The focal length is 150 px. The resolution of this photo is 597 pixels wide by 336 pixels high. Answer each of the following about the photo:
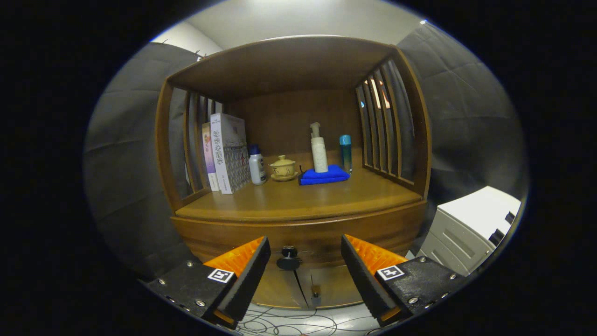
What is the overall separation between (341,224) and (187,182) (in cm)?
38.6

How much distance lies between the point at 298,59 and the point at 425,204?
17.86 inches

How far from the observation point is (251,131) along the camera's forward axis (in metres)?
0.536

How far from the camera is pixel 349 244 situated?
0.122m

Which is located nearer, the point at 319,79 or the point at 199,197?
the point at 199,197

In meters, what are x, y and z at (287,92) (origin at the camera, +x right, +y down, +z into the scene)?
(-0.056, -0.355, 0.502)

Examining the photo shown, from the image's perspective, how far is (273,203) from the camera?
30.1 centimetres

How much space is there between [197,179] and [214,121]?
0.623ft

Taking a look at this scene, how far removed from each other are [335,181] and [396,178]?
0.532 feet

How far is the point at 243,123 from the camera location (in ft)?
1.595

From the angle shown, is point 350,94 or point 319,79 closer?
point 319,79

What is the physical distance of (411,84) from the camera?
17.8 centimetres

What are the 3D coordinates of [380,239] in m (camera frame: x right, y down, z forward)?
(0.142, 0.137, 0.228)

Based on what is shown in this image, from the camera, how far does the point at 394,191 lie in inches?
11.10

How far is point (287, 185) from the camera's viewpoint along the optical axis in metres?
0.415

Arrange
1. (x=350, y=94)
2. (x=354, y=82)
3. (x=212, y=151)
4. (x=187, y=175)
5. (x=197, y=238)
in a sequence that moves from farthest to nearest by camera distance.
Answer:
(x=350, y=94) > (x=354, y=82) > (x=212, y=151) > (x=187, y=175) > (x=197, y=238)

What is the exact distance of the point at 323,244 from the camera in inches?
9.04

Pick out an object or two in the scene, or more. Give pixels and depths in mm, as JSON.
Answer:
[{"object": "dark round knob", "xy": [288, 258], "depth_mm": 204}, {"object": "dark cap", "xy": [253, 150], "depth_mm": 431}, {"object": "folded blue cloth", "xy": [324, 177], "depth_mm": 409}, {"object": "white pump bottle", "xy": [318, 149], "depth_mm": 467}, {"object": "slim blue bottle", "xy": [345, 153], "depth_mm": 460}, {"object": "saucer", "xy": [284, 178], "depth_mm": 453}]
